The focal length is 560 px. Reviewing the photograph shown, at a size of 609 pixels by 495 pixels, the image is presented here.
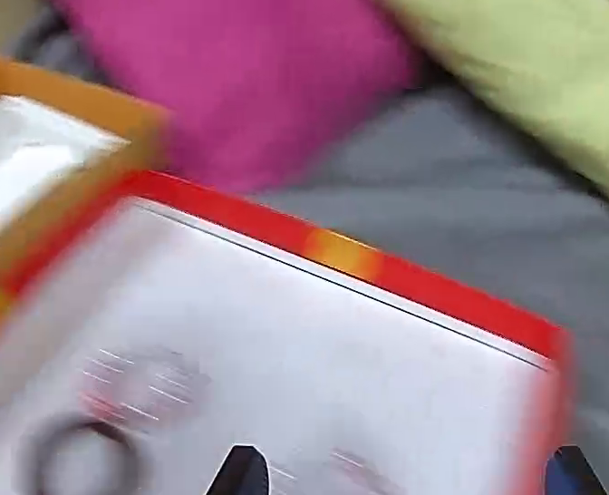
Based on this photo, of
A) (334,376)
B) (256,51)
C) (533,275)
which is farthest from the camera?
(256,51)

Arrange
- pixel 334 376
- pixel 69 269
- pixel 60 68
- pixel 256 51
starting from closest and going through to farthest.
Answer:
pixel 334 376 < pixel 69 269 < pixel 256 51 < pixel 60 68

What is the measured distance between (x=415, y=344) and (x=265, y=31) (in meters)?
0.24

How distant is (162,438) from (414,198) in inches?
9.35

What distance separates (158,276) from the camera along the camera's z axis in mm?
294

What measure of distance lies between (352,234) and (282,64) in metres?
0.14

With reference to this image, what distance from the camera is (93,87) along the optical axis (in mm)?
350

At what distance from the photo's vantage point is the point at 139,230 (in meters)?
0.32

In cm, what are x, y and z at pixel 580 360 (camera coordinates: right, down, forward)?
(15.7, 6.3, 28.4)

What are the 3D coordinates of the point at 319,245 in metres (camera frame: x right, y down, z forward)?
(0.008, -0.001, 0.295)

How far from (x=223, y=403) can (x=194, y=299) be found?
0.215 feet

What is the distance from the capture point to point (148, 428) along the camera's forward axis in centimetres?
22.5

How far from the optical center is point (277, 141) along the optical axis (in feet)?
1.23

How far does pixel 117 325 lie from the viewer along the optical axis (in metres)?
0.27

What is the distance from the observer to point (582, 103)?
375mm

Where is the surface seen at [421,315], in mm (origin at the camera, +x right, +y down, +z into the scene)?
(61, 36, 286)

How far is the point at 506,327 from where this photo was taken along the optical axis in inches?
10.49

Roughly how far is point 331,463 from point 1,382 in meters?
0.16

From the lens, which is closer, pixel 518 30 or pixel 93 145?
pixel 93 145

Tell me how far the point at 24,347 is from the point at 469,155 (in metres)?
0.35

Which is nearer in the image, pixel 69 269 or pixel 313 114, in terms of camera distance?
pixel 69 269

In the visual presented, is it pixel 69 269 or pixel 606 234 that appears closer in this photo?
pixel 69 269

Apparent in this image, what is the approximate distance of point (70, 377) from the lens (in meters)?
0.24
